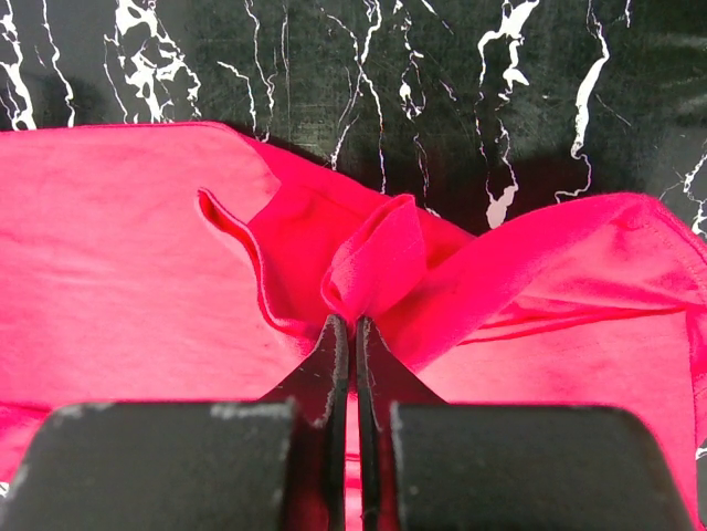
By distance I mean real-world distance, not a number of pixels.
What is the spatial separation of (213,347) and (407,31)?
0.248 m

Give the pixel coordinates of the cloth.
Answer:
(377, 260)

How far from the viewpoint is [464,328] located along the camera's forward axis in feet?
0.550

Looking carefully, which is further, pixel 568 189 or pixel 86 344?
pixel 86 344

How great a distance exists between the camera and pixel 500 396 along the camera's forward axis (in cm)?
28.2

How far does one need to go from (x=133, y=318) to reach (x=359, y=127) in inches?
8.94

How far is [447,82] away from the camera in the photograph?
23.1 cm

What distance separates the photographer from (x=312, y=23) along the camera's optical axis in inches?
9.31

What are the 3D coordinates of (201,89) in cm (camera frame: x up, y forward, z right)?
(11.1, 26.2, -9.6)

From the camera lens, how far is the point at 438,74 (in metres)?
0.231

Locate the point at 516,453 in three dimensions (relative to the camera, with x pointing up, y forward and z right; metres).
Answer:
(-0.013, 0.032, 0.012)

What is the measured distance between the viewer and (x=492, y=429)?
3.3 cm

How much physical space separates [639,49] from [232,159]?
22.8 cm

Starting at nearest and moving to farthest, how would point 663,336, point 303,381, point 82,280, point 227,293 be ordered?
point 303,381, point 663,336, point 227,293, point 82,280

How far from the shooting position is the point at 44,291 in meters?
0.344

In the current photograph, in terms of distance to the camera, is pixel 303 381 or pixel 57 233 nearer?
pixel 303 381

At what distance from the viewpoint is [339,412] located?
7.5cm

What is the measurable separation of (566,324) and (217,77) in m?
0.255
